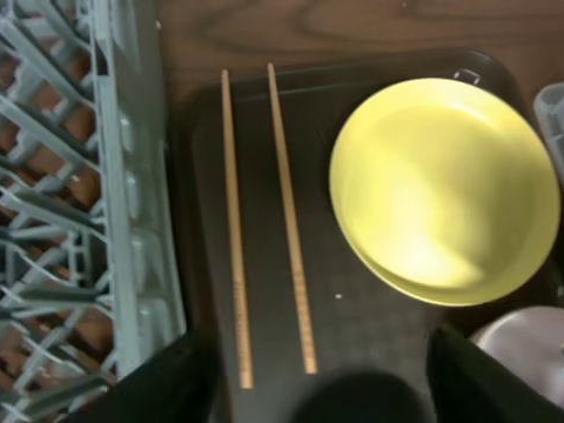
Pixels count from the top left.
yellow plate pixel	(443, 188)
distance camera to the spot at pixel (21, 27)	12.5 in
sensor-to-spot at pixel (509, 221) distance	11.5 in
